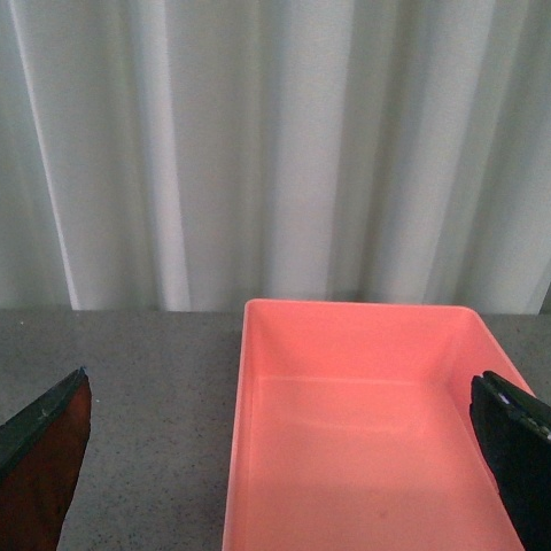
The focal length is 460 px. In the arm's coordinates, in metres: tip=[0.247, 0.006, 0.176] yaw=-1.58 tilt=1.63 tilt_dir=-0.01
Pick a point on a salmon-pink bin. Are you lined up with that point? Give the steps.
Salmon-pink bin: at (362, 449)
Spot straight below the gripper: below the picture
Error right in the picture ≈ 0.111 m
Error up in the picture ≈ 0.253 m
Picture right, in the arm's axes = (cos(yaw), sin(yaw)) = (cos(-1.58), sin(-1.58)) = (-0.009, -1.000)
Picture up, in the arm's axes = (-sin(yaw), cos(yaw)) = (1.000, -0.009)
Move = error right * picture right + error up * picture up = 0.111 * (-0.009, -1.000) + 0.253 * (1.000, -0.009) = (0.252, -0.113) m
New position = tip + move = (0.247, 0.006) + (0.252, -0.113) = (0.499, -0.107) m
Distance to move = sqrt(0.252^2 + (-0.113)^2) = 0.276 m
Lined up (within 0.02 m)? 0.276 >= 0.02, so no
